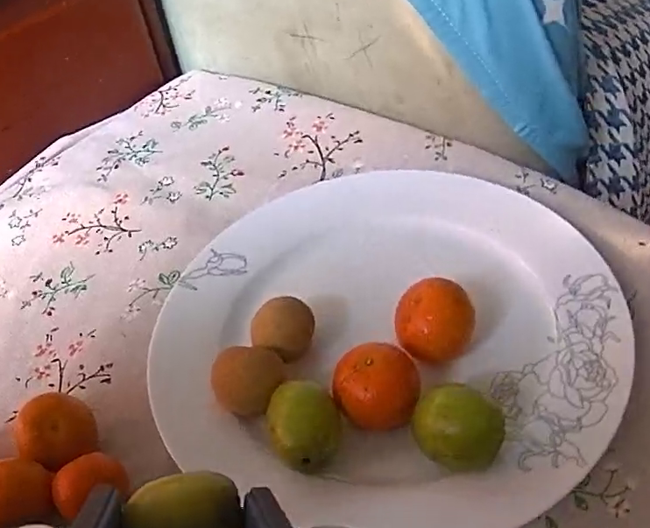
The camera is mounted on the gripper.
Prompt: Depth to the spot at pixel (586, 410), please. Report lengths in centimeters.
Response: It's roughly 22.3cm from the lens.

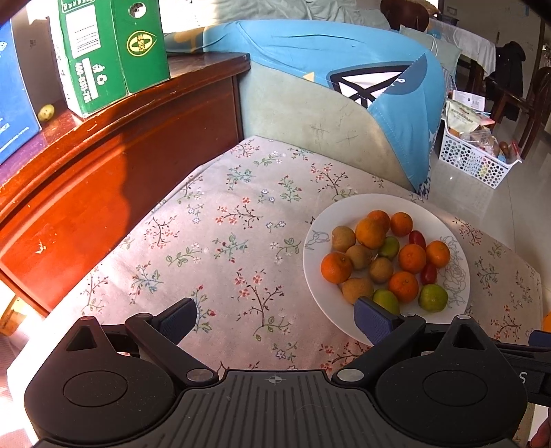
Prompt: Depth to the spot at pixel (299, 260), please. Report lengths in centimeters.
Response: It's roughly 28.5cm from the lens.

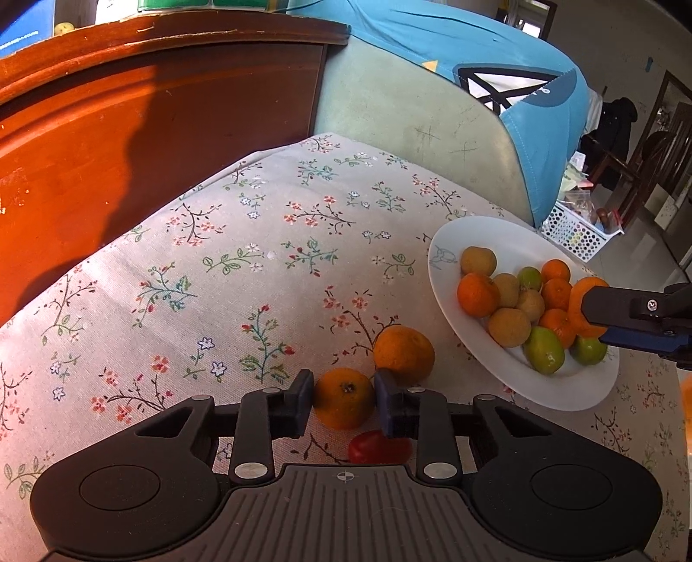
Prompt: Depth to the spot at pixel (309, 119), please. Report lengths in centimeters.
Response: It's roughly 37.3cm from the lens.

